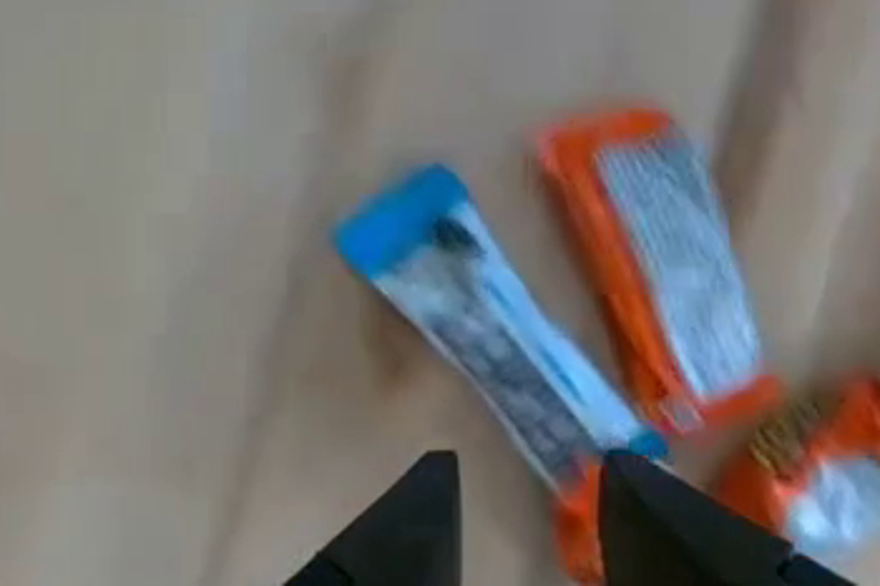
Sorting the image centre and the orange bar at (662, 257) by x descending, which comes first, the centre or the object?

the object

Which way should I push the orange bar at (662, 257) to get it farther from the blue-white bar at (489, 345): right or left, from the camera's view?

right

